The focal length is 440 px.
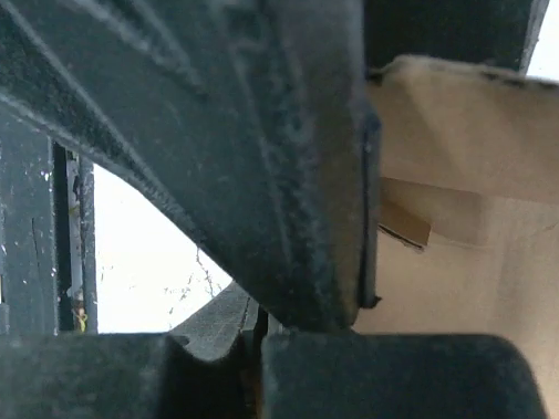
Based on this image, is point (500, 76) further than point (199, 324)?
No

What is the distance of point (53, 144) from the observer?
0.771 feet

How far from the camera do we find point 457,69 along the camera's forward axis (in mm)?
63

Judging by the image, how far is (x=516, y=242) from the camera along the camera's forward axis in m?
0.142

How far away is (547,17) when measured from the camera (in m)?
0.133

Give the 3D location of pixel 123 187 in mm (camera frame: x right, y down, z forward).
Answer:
(-76, -11, 212)

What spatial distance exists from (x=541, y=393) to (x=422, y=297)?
0.049 metres

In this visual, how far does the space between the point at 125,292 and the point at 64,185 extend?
73mm

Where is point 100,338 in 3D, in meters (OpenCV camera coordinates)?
(-0.014, 0.010, 0.034)

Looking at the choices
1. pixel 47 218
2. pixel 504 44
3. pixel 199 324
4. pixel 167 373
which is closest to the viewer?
pixel 167 373

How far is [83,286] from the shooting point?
0.250 m

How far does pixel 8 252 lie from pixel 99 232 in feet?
0.246

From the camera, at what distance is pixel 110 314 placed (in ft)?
0.728

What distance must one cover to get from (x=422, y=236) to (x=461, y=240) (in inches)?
0.52

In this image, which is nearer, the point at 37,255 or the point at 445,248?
the point at 445,248

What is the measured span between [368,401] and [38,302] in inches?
10.32

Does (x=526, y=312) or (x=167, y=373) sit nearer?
(x=167, y=373)

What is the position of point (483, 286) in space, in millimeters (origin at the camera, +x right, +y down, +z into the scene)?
(70, 27, 147)

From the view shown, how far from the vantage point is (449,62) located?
0.063 meters

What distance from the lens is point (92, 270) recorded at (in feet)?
0.812

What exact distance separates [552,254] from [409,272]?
4.7 centimetres

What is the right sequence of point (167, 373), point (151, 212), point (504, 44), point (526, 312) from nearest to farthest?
point (167, 373) → point (504, 44) → point (526, 312) → point (151, 212)

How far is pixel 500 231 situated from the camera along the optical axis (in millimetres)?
143
